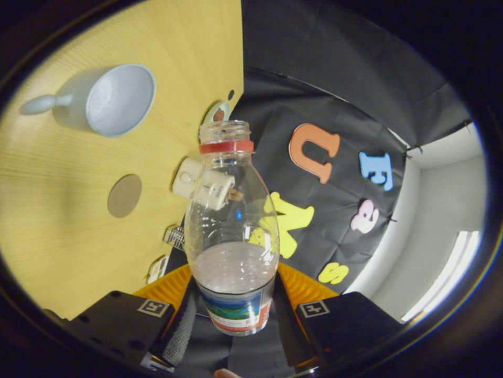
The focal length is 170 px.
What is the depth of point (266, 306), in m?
0.103
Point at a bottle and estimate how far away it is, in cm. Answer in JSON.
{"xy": [232, 243], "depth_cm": 8.9}
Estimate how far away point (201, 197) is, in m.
0.093
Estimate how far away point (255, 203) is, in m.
0.092
